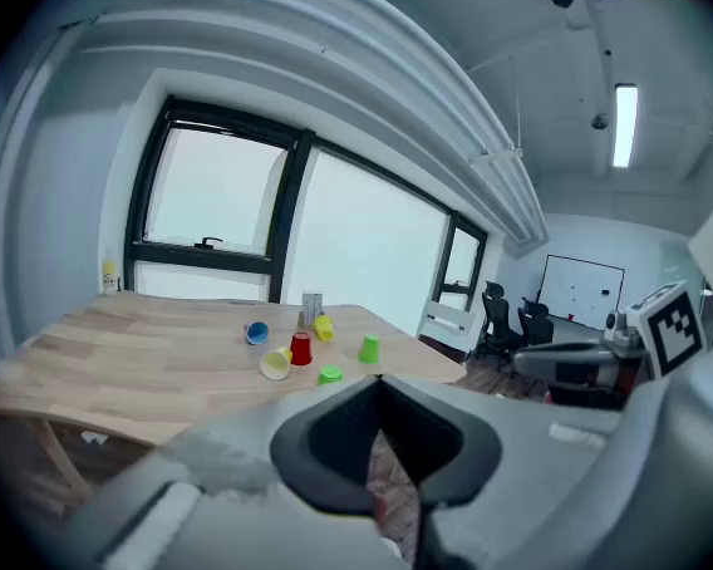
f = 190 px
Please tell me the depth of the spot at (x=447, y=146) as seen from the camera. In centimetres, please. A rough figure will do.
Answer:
112
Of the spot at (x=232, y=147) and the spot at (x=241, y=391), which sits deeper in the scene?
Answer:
spot at (x=232, y=147)
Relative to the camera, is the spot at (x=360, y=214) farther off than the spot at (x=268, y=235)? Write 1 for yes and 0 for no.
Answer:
1
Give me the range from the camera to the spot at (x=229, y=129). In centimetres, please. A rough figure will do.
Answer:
80
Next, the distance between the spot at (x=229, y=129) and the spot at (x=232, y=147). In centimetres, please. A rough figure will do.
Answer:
11
